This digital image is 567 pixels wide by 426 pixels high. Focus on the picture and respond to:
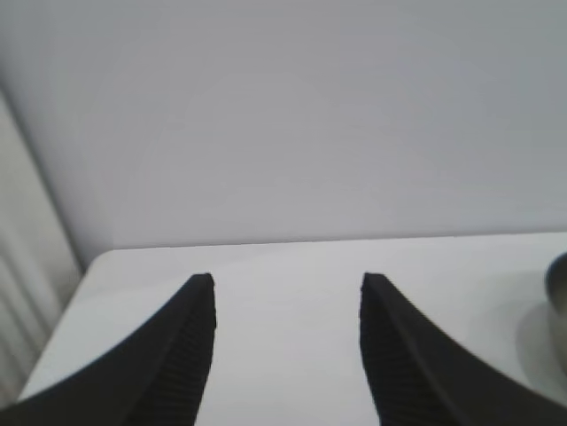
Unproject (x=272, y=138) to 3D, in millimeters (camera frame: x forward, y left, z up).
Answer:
(606, 23, 82)

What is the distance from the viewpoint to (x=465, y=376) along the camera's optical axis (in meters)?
0.075

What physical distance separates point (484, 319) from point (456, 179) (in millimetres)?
201

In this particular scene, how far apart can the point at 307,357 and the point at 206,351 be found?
434 mm

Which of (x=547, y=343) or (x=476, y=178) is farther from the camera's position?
(x=476, y=178)

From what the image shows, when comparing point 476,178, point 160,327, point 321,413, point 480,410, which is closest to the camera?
point 480,410

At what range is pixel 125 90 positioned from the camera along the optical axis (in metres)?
0.566

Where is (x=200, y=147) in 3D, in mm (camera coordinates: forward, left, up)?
(615, 119, 70)

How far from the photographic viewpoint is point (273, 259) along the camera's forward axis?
2.159 ft

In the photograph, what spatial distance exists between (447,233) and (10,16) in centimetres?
64.0

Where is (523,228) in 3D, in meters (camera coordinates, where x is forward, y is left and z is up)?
(0.696, -0.354, -0.044)

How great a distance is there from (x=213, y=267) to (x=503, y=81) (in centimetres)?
44.9

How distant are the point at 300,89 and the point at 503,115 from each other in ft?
0.861

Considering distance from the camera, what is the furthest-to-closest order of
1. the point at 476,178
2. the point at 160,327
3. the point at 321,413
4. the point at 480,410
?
the point at 476,178 → the point at 321,413 → the point at 160,327 → the point at 480,410

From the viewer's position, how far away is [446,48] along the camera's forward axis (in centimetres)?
53.6

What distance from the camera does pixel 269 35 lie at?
52.8cm

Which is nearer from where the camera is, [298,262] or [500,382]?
[500,382]

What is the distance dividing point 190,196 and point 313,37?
0.284 meters

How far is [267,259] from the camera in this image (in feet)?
2.159

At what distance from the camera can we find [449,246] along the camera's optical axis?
66.0 cm

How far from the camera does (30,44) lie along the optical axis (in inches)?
21.03

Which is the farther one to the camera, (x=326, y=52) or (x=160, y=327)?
(x=326, y=52)

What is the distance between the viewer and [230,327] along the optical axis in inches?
22.07
